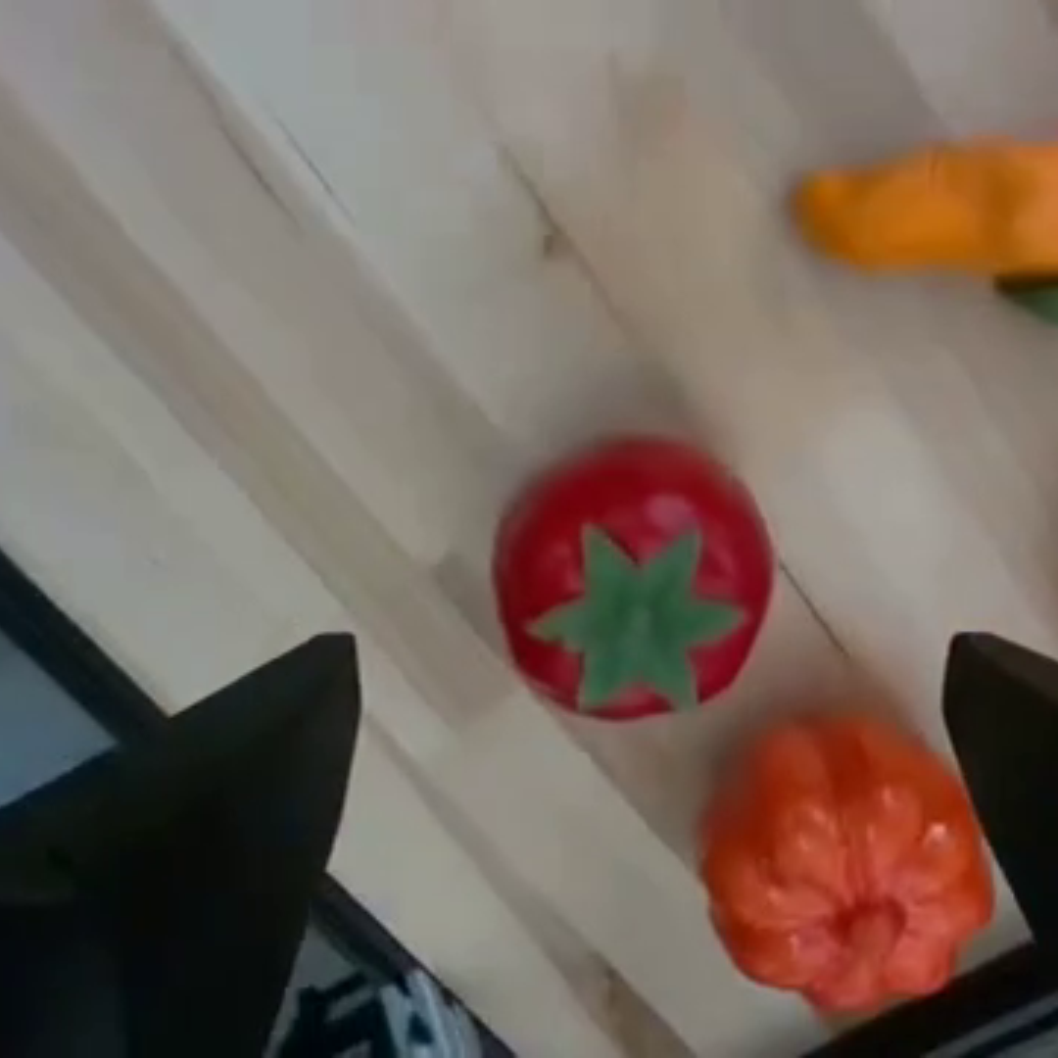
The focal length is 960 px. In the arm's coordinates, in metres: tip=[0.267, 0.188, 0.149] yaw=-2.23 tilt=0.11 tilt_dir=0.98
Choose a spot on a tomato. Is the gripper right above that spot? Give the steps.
Tomato: pixel (636, 577)
Going straight down, the gripper lands at: (692, 385)
Error right in the picture: about -0.011 m
Error up in the picture: about -0.029 m
Picture right, in the arm's axes = (cos(yaw), sin(yaw)) = (cos(-2.23), sin(-2.23)) = (-0.612, -0.790)
Picture up, in the arm's axes = (-sin(yaw), cos(yaw)) = (0.790, -0.612)
Move = error right * picture right + error up * picture up = -0.011 * (-0.612, -0.790) + (-0.029) * (0.790, -0.612) = (-0.016, 0.026) m
New position = tip + move = (0.267, 0.188) + (-0.016, 0.026) = (0.251, 0.214) m
Distance to move = sqrt((-0.016)^2 + 0.026^2) = 0.031 m
Lined up (within 0.02 m)? 0.031 >= 0.02, so no
